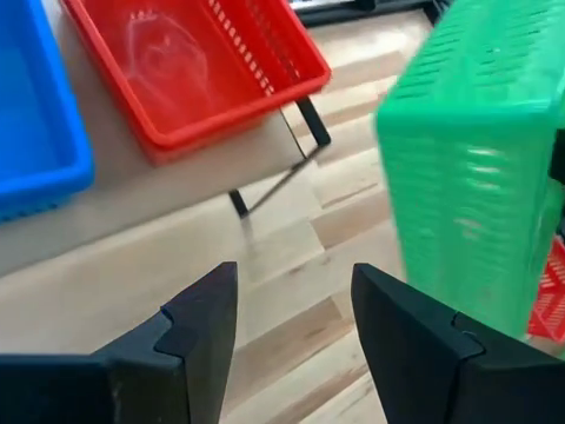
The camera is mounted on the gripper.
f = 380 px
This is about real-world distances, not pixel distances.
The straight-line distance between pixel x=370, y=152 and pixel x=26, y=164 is 39.4 cm.
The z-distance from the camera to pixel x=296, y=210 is 42.8 cm.
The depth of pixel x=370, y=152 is 49.4 cm.
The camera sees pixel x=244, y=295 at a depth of 37.8 cm.
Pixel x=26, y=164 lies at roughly 18.7 cm from the camera.
